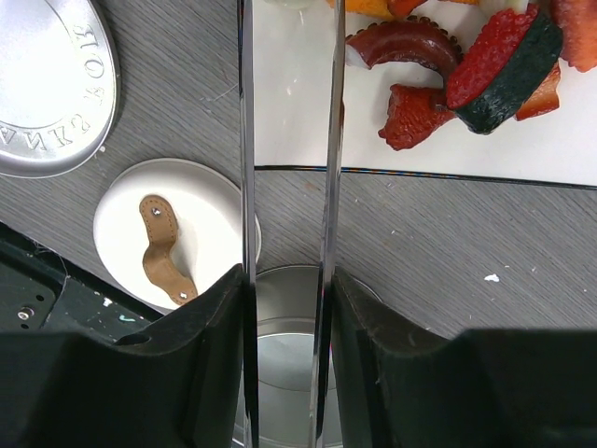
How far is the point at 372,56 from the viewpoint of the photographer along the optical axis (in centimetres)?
16.4

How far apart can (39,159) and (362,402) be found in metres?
0.247

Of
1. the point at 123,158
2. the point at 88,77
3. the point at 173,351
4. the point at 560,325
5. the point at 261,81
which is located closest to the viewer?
the point at 173,351

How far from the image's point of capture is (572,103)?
18.6cm

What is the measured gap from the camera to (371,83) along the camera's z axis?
0.611 ft

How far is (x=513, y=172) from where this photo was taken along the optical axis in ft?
0.664

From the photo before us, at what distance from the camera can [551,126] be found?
19.2 cm

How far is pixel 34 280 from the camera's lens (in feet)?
0.898

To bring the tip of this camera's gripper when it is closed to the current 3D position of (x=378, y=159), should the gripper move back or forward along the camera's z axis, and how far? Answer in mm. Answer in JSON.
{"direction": "forward", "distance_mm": 53}

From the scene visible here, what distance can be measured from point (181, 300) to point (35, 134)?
138mm

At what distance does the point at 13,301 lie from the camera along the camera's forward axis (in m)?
0.285

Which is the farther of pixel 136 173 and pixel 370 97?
pixel 136 173

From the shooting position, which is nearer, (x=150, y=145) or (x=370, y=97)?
(x=370, y=97)

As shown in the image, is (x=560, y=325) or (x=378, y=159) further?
(x=560, y=325)

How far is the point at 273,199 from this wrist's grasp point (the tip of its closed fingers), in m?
0.097

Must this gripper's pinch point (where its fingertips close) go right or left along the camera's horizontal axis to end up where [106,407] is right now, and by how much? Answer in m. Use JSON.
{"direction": "left", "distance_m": 0.021}

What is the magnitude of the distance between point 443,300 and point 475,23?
18.3 centimetres

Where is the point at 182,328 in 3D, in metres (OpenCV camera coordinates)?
(-0.025, 0.022, 0.082)

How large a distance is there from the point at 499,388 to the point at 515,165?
0.203 meters

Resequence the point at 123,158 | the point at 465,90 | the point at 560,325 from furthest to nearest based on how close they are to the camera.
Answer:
the point at 560,325 > the point at 123,158 > the point at 465,90

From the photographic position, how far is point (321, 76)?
0.185 meters

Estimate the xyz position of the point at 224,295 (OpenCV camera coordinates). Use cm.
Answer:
(-2.0, 2.0, 10.7)

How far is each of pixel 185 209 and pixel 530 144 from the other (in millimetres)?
197

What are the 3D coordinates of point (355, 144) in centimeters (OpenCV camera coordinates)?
(3.4, -4.6, 19.9)

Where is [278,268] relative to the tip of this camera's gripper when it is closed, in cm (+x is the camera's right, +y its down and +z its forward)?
(-0.9, 1.1, 11.5)

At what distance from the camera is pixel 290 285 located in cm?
24.7

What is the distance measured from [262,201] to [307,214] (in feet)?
0.100
